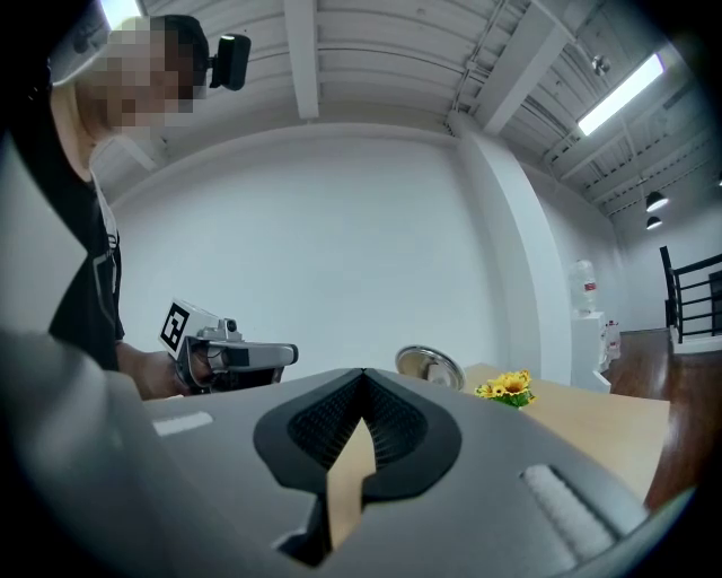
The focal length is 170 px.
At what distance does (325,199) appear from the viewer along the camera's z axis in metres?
1.027

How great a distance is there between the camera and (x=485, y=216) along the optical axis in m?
1.131

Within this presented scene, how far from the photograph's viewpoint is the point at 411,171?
115.5cm

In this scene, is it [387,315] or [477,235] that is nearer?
[387,315]

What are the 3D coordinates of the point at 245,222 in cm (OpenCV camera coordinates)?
(-76.6, -41.9, 94.7)

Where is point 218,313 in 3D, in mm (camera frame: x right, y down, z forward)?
(-860, 157, 832)

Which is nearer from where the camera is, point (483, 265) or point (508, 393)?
point (508, 393)

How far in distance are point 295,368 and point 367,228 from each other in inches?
35.58

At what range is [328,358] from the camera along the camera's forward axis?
84.9 centimetres

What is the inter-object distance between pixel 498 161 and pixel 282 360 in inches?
72.57

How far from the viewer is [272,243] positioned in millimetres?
939

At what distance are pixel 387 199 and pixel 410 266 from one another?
1.625 feet

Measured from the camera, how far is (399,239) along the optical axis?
1024 millimetres

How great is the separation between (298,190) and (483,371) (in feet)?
5.303

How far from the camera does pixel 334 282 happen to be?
0.930 metres

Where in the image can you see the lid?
(428,365)

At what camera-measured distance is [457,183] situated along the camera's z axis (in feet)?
3.909

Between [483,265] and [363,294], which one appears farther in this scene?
[483,265]
